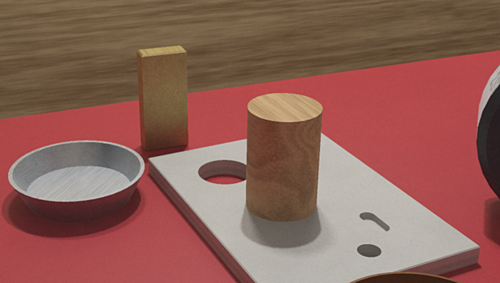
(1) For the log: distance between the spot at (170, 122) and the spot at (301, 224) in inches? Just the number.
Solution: 4
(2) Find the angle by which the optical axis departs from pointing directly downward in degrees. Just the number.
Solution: 65
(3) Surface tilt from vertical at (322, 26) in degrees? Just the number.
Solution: 0
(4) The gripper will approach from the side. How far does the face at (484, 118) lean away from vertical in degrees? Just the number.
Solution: 5
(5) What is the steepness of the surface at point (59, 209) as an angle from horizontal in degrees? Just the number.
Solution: 65
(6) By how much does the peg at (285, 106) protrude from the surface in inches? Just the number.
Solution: 2
